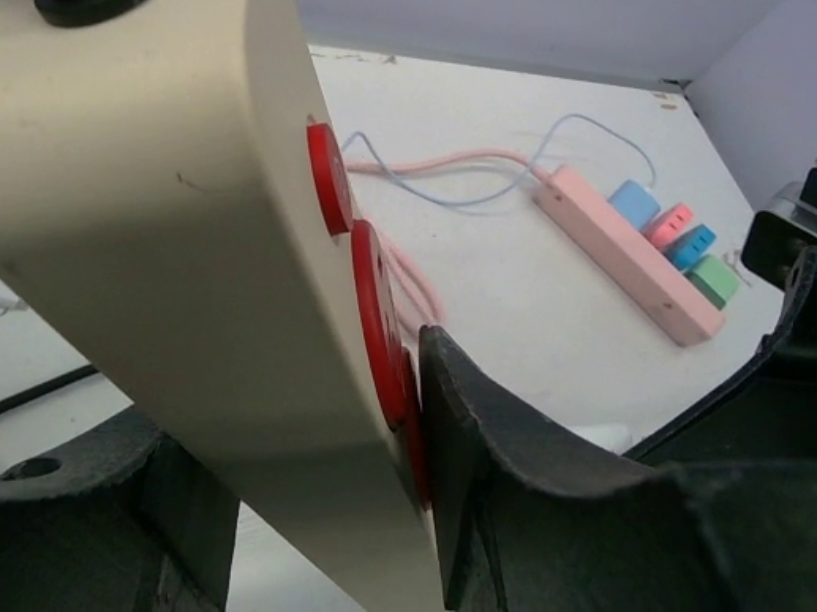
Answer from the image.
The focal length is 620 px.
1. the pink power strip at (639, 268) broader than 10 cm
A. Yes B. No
B
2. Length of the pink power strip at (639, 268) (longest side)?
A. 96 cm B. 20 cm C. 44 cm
B
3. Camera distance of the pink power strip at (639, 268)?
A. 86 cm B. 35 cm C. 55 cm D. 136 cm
C
